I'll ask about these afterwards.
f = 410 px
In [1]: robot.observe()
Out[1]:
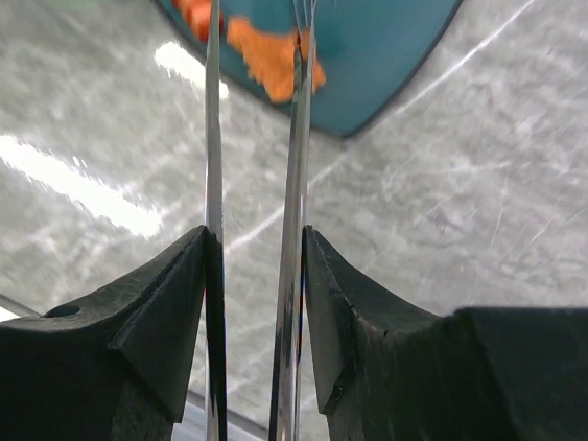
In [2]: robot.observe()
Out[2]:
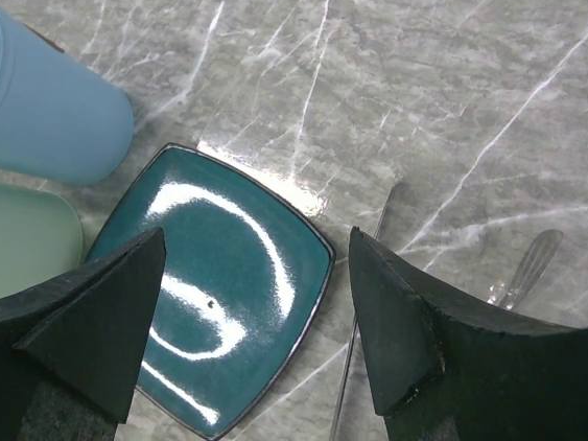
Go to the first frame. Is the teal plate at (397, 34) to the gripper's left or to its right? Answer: Right.
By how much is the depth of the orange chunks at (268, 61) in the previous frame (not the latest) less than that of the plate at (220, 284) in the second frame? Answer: 62 millimetres.
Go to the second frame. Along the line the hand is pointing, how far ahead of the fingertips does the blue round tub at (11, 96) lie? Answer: Approx. 123 millimetres.
